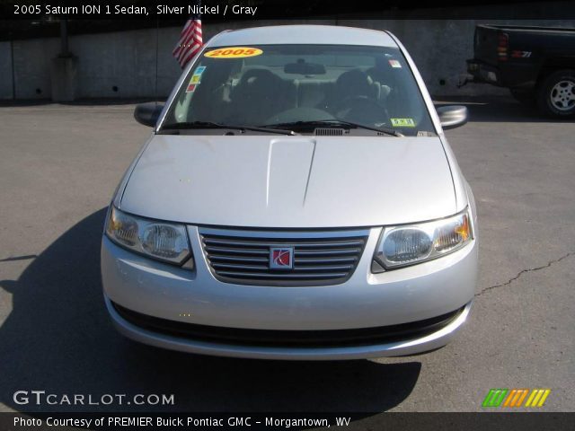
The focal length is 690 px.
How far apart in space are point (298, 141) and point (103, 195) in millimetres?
3855

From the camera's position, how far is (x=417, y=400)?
3.52 m

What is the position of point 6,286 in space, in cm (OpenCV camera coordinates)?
(-200, 51, 492)

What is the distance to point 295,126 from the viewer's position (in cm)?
442

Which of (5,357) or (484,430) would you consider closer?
(484,430)

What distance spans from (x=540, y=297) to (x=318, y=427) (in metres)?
2.21

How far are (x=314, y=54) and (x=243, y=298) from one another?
2.46m

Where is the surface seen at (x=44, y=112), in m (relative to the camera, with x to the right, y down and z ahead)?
(-5.19, -2.20, 14.76)

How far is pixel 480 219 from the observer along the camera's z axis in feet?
21.6

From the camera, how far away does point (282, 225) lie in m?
3.22

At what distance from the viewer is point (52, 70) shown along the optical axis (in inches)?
663

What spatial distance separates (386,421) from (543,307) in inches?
71.0

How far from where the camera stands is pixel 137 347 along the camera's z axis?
4000mm

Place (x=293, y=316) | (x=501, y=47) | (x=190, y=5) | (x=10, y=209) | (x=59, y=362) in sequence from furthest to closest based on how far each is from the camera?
(x=190, y=5) → (x=501, y=47) → (x=10, y=209) → (x=59, y=362) → (x=293, y=316)

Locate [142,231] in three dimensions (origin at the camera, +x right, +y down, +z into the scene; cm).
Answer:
(-71, 8, 340)

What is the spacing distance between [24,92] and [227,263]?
16006 millimetres

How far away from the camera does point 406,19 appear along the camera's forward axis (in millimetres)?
16656

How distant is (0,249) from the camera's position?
5727 mm

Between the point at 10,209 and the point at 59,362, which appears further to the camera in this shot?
the point at 10,209

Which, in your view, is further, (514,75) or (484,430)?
(514,75)

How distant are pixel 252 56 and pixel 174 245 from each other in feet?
7.16

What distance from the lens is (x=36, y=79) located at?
17422 millimetres

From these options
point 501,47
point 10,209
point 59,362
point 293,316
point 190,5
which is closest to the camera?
point 293,316
